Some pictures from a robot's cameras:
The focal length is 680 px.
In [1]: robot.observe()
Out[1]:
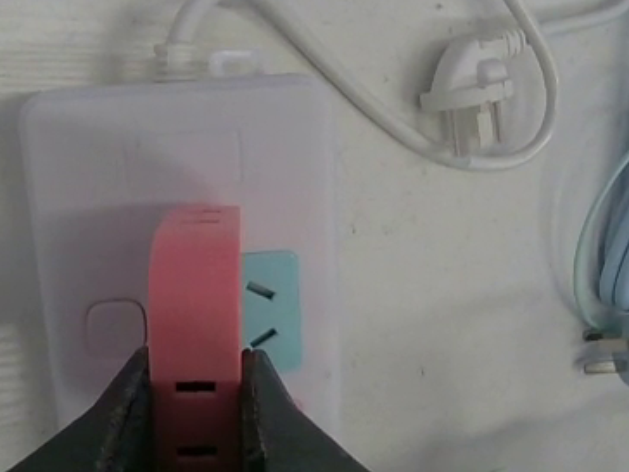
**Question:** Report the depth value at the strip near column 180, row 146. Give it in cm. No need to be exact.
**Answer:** 17

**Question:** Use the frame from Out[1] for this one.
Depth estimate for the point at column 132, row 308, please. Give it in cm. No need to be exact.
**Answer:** 17

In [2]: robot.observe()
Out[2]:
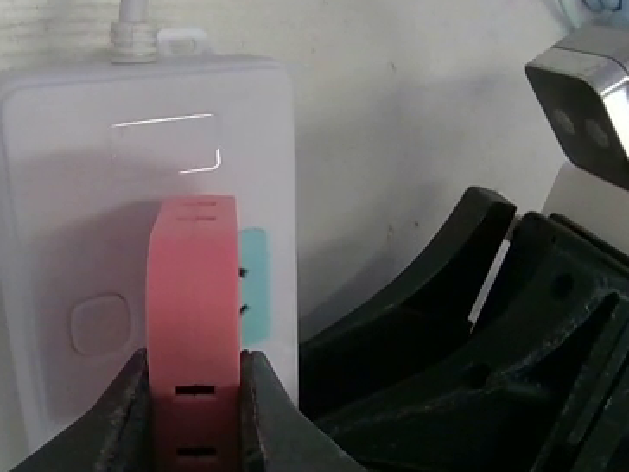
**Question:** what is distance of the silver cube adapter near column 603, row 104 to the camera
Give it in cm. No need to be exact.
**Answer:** 19

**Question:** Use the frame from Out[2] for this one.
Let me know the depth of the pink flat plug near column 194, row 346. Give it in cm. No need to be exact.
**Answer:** 12

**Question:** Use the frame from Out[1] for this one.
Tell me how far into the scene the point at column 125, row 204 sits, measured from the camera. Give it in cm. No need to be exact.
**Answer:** 17

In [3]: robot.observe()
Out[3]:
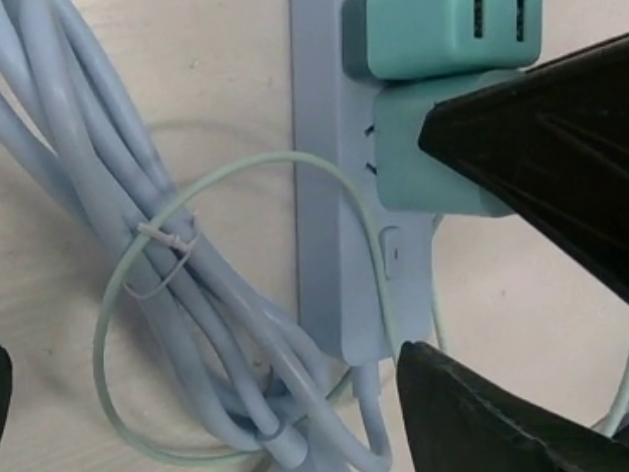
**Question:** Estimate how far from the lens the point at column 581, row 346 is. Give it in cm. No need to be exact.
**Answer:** 37

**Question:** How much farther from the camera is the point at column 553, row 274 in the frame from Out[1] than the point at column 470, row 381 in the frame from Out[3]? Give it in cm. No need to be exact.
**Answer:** 22

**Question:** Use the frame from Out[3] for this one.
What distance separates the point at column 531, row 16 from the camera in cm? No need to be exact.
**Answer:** 20

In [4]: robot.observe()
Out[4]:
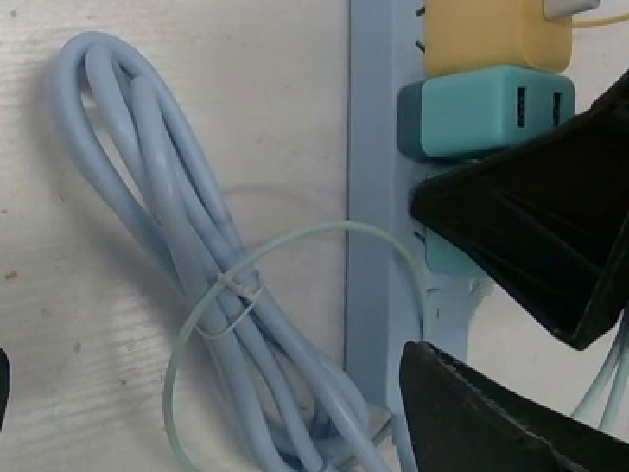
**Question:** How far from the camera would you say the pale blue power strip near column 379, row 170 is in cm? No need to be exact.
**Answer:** 25

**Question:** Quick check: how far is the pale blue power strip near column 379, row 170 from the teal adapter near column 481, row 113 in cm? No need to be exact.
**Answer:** 5

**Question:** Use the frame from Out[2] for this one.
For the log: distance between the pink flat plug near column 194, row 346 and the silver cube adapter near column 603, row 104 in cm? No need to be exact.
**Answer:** 13

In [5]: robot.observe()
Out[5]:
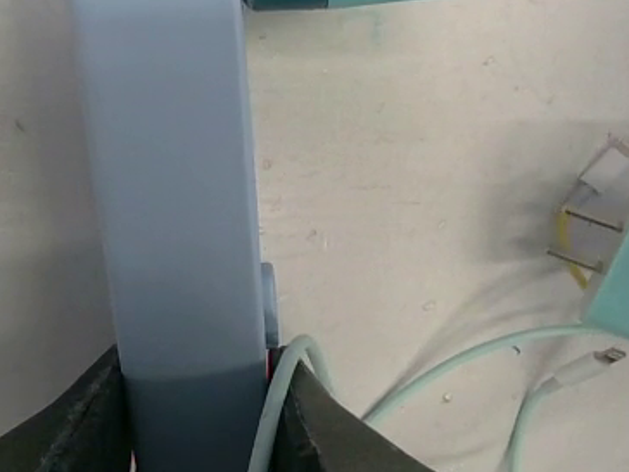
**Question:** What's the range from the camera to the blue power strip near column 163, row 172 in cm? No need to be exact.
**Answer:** 11

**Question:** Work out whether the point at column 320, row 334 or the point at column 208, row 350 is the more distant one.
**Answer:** point at column 320, row 334

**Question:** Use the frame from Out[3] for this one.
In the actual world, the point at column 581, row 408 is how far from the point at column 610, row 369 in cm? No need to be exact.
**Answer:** 3

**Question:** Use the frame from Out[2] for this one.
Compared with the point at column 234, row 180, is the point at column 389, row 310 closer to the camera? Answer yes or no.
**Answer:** no

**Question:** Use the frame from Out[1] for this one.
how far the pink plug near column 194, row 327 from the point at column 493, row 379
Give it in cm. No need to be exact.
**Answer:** 23

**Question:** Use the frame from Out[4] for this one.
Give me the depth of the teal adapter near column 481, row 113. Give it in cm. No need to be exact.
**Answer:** 22

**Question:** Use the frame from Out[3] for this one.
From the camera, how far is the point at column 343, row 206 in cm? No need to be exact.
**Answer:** 22

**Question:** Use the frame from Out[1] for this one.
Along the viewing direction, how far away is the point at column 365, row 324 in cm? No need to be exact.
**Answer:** 27

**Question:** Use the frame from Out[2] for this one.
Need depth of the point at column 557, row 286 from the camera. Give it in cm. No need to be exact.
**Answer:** 19

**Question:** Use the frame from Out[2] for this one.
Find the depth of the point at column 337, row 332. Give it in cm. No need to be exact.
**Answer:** 23

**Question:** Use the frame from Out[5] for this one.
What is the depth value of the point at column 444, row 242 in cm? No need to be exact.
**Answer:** 20

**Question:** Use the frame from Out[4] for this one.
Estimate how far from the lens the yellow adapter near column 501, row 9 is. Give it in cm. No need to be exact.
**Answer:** 23

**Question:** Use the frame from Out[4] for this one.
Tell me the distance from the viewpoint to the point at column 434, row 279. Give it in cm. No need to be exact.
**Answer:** 26

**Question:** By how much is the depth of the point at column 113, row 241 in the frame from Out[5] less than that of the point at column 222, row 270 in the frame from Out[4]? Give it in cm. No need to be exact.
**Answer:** 9

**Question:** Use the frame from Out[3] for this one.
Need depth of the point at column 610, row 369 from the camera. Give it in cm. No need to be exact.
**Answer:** 39

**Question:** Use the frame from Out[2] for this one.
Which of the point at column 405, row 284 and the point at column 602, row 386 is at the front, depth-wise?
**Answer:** point at column 602, row 386

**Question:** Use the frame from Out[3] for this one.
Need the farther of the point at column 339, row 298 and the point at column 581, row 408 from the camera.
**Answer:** point at column 581, row 408

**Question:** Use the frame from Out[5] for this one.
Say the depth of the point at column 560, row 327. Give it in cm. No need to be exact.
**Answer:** 23

